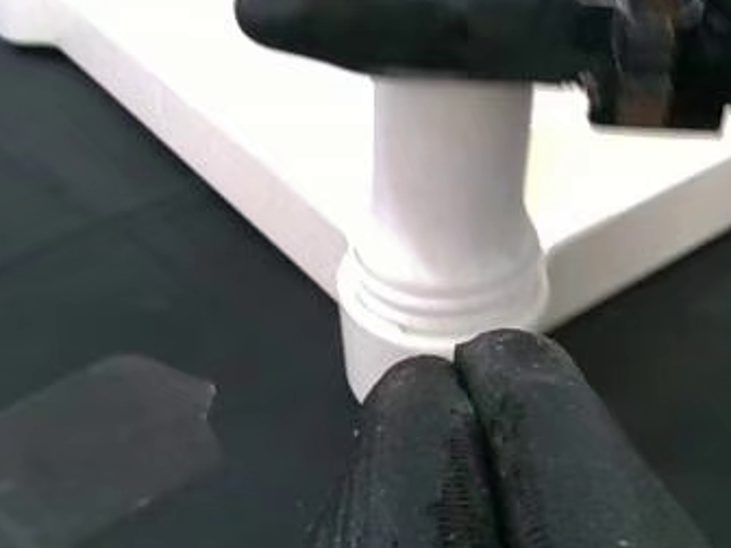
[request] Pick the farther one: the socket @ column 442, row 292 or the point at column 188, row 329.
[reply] point at column 188, row 329
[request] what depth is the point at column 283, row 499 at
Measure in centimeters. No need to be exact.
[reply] 20
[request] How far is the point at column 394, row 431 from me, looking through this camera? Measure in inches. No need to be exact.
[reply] 3
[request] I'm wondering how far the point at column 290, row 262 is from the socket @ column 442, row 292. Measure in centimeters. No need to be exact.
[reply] 9
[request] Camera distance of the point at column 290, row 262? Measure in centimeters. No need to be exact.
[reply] 27
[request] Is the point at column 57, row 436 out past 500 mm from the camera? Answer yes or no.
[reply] No
